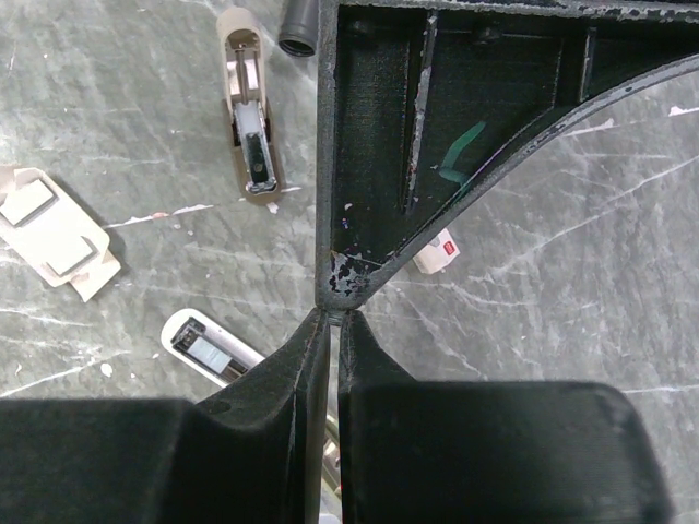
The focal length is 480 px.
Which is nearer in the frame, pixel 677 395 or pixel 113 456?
pixel 113 456

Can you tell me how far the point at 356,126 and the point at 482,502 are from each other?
0.101 meters

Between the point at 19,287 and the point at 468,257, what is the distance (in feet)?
0.956

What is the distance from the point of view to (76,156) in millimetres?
282

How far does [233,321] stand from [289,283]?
0.145 feet

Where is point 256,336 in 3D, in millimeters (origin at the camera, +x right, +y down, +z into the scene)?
(-61, 49, 313)

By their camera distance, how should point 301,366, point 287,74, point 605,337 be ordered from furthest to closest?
1. point 605,337
2. point 287,74
3. point 301,366

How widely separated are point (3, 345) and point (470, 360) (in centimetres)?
30.3

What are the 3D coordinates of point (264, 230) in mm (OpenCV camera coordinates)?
(-56, -21, 312)

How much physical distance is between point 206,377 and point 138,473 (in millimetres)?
291

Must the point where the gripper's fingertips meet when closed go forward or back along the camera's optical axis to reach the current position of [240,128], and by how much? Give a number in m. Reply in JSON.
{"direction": "forward", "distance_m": 0.138}

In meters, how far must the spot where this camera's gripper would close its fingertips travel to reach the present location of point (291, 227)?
0.176

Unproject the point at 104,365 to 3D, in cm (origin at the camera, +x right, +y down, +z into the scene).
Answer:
(-14.9, 6.3, 28.8)

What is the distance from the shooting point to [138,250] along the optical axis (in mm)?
292

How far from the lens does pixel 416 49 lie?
0.350ft

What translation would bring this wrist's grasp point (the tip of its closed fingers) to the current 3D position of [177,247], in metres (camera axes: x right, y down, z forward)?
(-0.104, -0.027, 0.149)

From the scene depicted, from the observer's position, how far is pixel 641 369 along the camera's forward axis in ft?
1.312

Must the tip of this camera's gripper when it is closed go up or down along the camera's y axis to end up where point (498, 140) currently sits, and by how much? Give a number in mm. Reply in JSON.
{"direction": "up", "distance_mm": 48}

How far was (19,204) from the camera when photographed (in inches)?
10.59

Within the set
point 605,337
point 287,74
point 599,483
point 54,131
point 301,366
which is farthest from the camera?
point 605,337

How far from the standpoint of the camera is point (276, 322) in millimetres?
316

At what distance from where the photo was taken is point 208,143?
0.301m

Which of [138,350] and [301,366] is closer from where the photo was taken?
[301,366]

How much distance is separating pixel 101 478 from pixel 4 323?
306 mm

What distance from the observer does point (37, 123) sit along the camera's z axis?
276 millimetres

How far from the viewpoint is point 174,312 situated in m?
0.298

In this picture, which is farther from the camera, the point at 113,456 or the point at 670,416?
the point at 670,416
